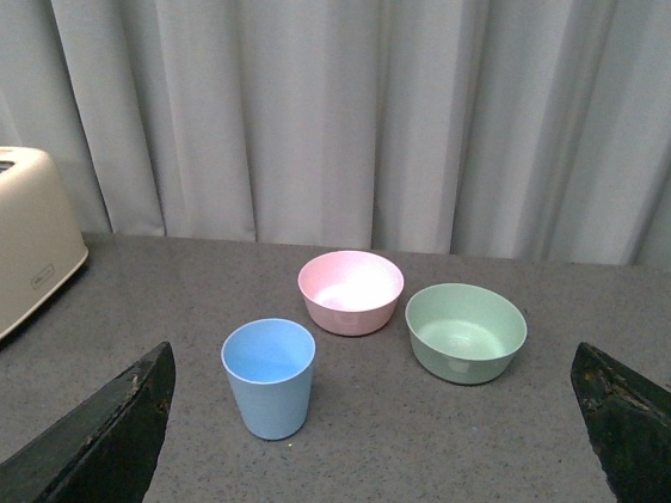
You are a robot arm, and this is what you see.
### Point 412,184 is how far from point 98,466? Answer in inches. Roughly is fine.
24 inches

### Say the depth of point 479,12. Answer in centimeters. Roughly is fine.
54 centimeters

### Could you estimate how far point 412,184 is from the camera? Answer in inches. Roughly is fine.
25 inches

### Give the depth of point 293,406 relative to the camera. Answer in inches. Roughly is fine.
15 inches

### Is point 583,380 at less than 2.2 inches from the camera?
no

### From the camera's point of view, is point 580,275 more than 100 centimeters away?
no

